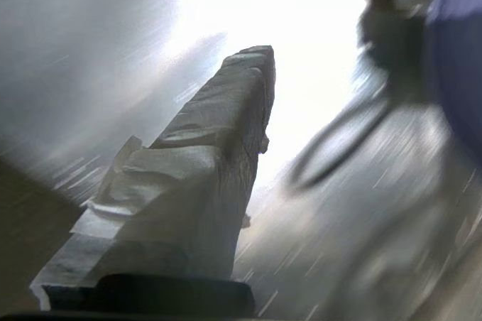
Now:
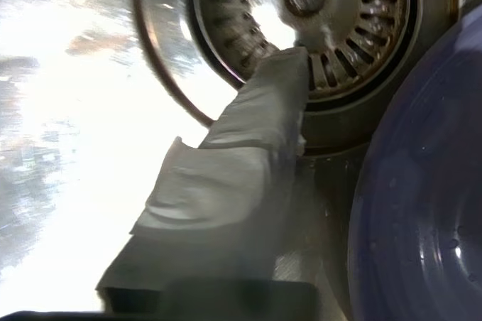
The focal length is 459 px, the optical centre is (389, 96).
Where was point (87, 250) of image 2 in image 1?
[282, 41]
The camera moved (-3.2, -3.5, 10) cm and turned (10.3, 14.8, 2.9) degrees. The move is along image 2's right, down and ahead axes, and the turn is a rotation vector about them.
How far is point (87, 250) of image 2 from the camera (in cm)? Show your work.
Match in image 1: (282, 41)
Lens distortion: small
Corrected for the turn = (282, 41) rotated by (-10.3, -14.8, -2.9) degrees = (146, 132)
Shift in y = 132 − 250 = -118 px
Pixels from centre = 132 − 96 = 36 px
Depth = (focal length × move down − pixels from centre × move ahead) / shift = (459 × (-3.5) − 36 × 10) / (-118) = (-1606.5 − 360) / (-118) = -1966.5 / (-118) = 16.7 cm
